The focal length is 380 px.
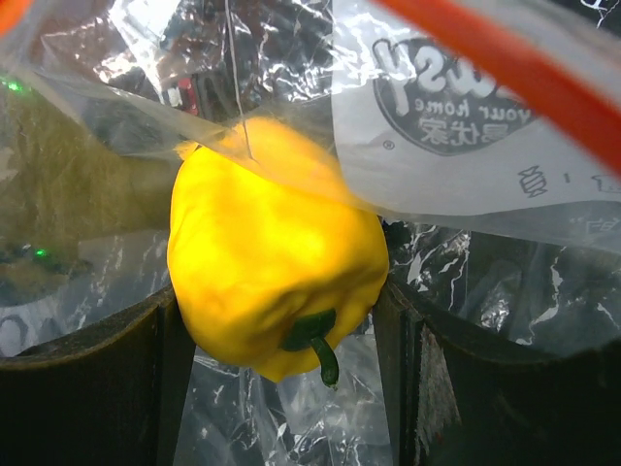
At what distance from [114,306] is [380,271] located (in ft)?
1.29

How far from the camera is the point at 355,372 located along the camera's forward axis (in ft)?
0.74

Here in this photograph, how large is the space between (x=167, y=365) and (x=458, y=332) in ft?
0.24

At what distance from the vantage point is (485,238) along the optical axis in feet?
0.63

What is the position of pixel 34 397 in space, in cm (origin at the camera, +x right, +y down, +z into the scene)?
(-3.6, 2.1, 5.0)

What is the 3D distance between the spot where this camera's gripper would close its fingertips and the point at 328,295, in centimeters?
4.0

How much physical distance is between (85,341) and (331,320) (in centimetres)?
6.6

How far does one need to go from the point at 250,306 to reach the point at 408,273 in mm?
138

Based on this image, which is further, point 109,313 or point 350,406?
point 109,313

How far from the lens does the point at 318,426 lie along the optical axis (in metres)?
0.23

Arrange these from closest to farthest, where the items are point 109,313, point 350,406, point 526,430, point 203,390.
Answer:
point 526,430 → point 350,406 → point 203,390 → point 109,313

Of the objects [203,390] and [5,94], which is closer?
[5,94]

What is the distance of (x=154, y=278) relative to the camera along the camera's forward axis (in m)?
0.38

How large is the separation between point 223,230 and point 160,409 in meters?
0.05

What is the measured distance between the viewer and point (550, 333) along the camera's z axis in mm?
169

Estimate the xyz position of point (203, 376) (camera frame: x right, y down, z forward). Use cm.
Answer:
(-8.8, 11.4, 31.0)

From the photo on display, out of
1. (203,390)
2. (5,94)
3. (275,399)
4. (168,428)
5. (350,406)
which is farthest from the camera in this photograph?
(203,390)

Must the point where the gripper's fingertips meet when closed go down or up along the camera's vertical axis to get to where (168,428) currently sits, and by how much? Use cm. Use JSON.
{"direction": "down", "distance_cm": 3.4}

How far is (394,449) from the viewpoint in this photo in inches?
4.53

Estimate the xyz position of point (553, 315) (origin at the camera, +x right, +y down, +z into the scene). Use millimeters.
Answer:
(109, 35, 170)

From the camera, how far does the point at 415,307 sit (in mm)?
103

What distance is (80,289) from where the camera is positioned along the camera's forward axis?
1.610ft

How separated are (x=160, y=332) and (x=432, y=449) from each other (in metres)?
0.07

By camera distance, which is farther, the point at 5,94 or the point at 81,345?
the point at 5,94

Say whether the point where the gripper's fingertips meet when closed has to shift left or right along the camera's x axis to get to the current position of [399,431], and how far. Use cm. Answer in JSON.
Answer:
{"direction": "right", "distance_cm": 3.3}

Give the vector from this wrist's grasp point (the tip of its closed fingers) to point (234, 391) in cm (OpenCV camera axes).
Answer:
(-5.0, 10.0, 13.6)

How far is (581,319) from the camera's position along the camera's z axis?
163 mm
